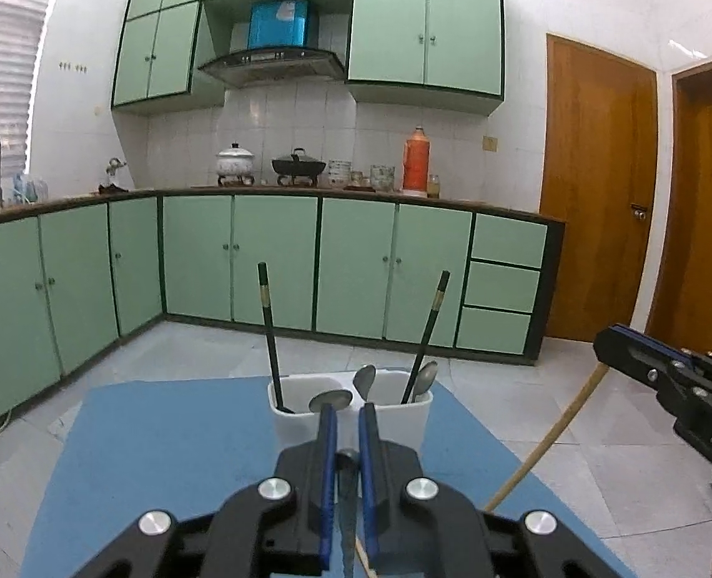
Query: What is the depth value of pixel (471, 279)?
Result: I'd estimate 182.5 cm.
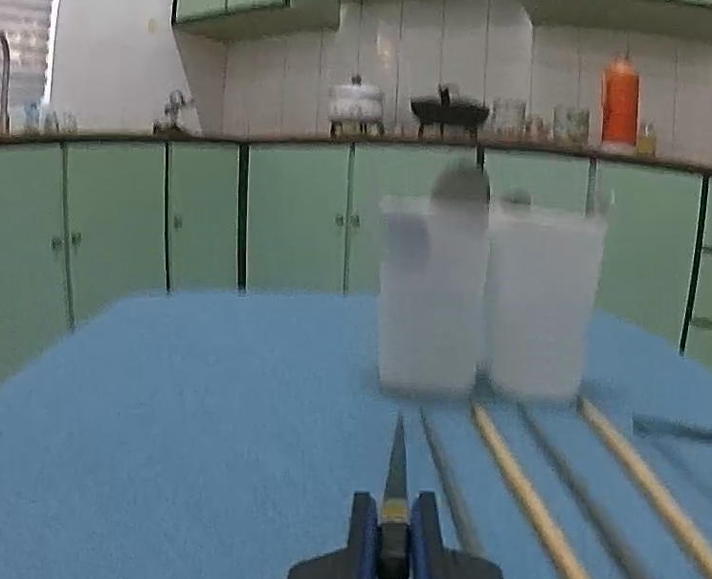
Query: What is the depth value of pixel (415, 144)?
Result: I'd estimate 198.7 cm.
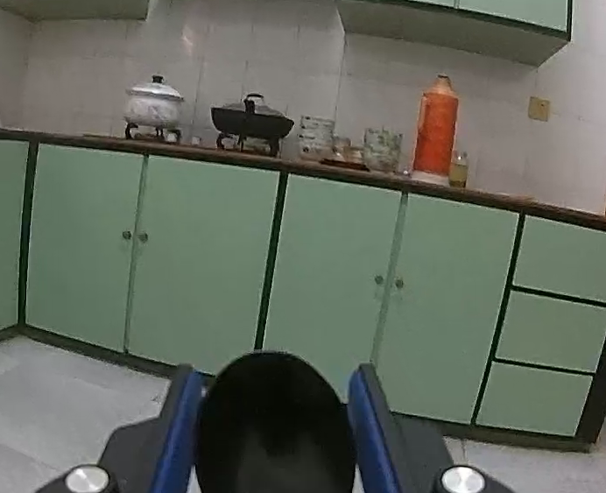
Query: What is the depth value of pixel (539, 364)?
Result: I'd estimate 157.4 cm.
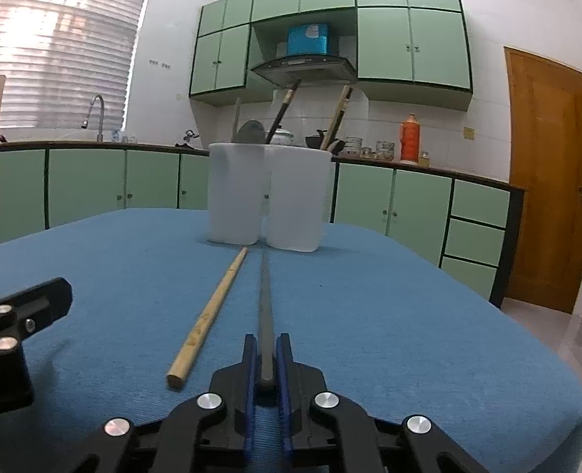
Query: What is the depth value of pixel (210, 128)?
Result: I'd estimate 284.7 cm.
